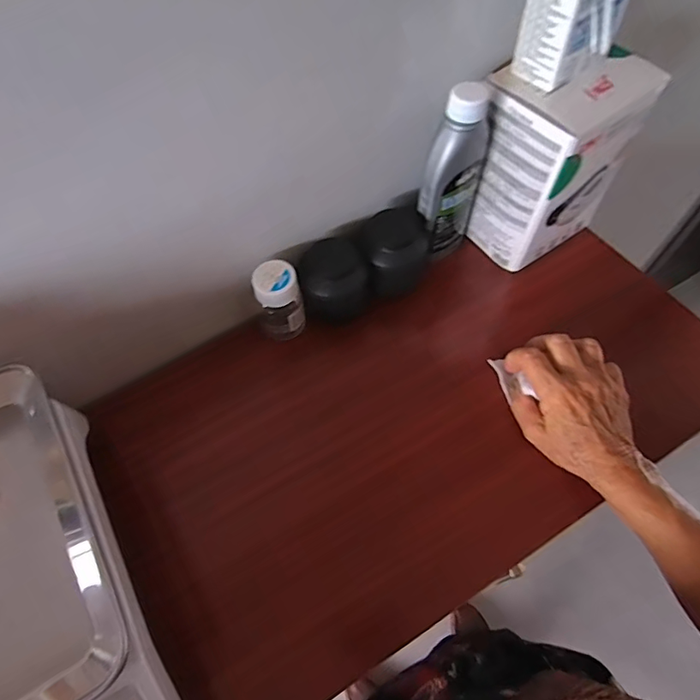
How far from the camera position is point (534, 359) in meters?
0.423

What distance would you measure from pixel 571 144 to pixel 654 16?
95.6 centimetres

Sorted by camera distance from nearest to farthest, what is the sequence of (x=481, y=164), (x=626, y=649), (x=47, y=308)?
1. (x=47, y=308)
2. (x=481, y=164)
3. (x=626, y=649)

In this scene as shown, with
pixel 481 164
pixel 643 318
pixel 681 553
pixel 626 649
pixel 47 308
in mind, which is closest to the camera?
pixel 681 553

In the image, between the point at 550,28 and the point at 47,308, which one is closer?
the point at 550,28

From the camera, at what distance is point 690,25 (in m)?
1.041

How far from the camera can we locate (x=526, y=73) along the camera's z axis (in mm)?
424

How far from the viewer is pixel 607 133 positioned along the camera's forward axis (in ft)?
1.366

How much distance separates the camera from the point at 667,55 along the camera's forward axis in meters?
1.108

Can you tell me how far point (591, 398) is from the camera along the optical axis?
40.1 cm

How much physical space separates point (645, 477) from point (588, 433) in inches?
2.01

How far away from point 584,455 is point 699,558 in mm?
97

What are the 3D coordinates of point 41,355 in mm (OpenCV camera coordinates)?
(-273, 5, 424)

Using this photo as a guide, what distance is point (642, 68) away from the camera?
431 millimetres

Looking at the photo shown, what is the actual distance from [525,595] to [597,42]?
1100 millimetres

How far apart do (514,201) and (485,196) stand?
0.114 feet

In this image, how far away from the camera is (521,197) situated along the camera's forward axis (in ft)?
1.523

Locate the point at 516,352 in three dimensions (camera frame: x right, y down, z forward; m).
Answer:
(0.144, 0.004, 0.441)

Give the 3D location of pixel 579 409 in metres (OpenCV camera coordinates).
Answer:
(0.179, 0.048, 0.397)

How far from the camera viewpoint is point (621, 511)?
0.380 meters

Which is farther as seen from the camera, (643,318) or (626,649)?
(626,649)

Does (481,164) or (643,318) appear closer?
(481,164)

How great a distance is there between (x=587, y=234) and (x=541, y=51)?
0.694 feet
